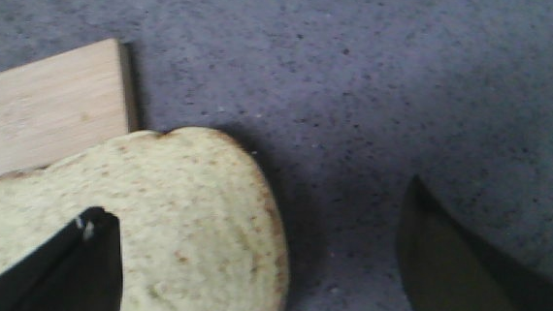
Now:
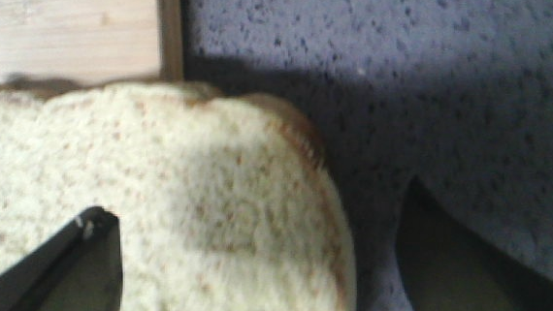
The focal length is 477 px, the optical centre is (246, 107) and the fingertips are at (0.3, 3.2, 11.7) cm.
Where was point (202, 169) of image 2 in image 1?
[171, 175]
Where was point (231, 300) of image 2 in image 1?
[202, 260]
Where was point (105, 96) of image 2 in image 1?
[95, 149]
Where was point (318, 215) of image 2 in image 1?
[251, 178]
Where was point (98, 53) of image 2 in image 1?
[79, 139]
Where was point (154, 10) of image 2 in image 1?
[121, 102]
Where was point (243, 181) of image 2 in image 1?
[200, 173]
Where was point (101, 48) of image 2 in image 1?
[81, 135]
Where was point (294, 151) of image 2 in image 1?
[230, 145]
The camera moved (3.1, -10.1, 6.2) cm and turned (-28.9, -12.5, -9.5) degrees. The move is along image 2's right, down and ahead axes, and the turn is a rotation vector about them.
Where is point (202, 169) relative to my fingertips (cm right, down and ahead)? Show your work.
Same point in image 1: (171, 175)
Lens distortion: small
With the camera's turn undone = (171, 175) rotated by (28.9, 12.5, 9.5) degrees = (287, -79)
Shift in y = -79 - 169 = -248 px
Pixels from centre = -79 - 107 = -186 px
Depth = (focal length × move down - pixels from centre × move ahead) / shift = (477 × (-10.1) - (-186) × 6.2) / (-248) = (-4817.7 - (-1153.2)) / (-248) = -3664.5 / (-248) = 14.8 cm
Right of the camera = (x - centre x) × depth / focal length = (202 - 246) × 14.8 / 477 = -1.4 cm
Down from the camera = (y - centre y) × depth / focal length = (169 - 107) × 14.8 / 477 = 1.9 cm
Offset = (right, down, depth) - fingertips = (-1.4, 1.9, 14.8) - (0.3, 3.2, 11.7) = (-1.7, -1.3, 3.1) cm
Between the fingers? no
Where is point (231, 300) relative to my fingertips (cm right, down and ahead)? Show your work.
Same point in image 1: (202, 260)
Lens distortion: small
With the camera's turn undone = (202, 260) rotated by (28.9, 12.5, 9.5) degrees = (304, 13)
Shift in y = 13 - 300 = -287 px
Pixels from centre = 13 - 107 = -94 px
Depth = (focal length × move down - pixels from centre × move ahead) / shift = (477 × (-10.1) - (-94) × 6.2) / (-287) = (-4817.7 - (-582.8)) / (-287) = -4234.9 / (-287) = 14.8 cm
Right of the camera = (x - centre x) × depth / focal length = (231 - 246) × 14.8 / 477 = -0.5 cm
Down from the camera = (y - centre y) × depth / focal length = (300 - 107) × 14.8 / 477 = 6.0 cm
Offset = (right, down, depth) - fingertips = (-0.5, 6.0, 14.8) - (0.3, 3.2, 11.7) = (-0.8, 2.8, 3.1) cm
Between the fingers? no
